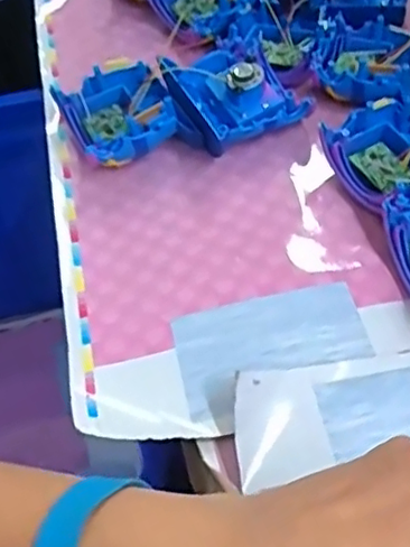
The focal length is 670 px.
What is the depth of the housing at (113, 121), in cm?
48.2
